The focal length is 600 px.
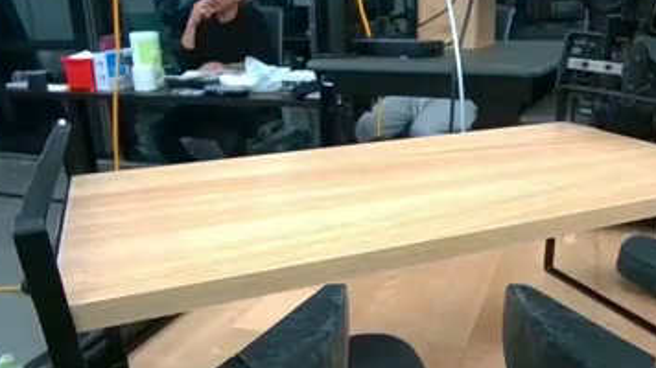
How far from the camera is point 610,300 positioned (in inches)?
19.80

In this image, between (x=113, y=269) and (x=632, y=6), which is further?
(x=632, y=6)

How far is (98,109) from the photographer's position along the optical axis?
294.2cm

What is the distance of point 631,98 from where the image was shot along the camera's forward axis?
0.483 meters

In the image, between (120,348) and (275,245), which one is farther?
(120,348)

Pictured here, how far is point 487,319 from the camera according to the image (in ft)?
1.620

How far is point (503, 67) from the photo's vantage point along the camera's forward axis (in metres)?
1.051

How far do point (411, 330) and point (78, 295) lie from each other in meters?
0.311

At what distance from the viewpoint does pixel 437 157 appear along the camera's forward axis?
0.416m

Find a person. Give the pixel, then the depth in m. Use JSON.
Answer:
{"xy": [218, 19], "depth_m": 2.698}

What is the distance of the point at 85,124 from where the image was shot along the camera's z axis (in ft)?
9.488

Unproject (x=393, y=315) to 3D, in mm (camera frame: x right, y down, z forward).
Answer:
(57, 113, 506)

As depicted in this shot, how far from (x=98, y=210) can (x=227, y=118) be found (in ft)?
8.217

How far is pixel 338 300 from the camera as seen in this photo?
94 millimetres

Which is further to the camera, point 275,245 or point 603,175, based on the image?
point 603,175

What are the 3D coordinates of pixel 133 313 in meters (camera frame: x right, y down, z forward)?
(-0.073, 0.050, 0.231)

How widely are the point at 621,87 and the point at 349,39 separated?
80.9 cm

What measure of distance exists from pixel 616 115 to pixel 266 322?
0.349 meters
